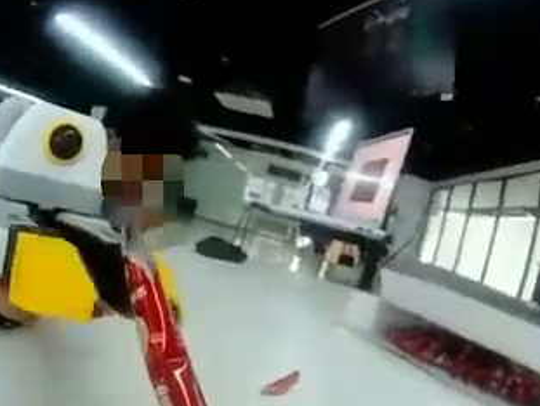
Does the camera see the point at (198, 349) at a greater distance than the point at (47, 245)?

Yep.

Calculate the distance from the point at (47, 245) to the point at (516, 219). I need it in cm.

479 centimetres.

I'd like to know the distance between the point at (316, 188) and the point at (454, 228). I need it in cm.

207 centimetres.

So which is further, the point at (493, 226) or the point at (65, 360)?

The point at (493, 226).

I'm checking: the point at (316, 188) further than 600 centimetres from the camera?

Nope.

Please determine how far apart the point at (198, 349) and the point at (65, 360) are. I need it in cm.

10 centimetres.

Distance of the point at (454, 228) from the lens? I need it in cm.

479 centimetres.

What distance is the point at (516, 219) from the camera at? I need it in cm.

375 centimetres.

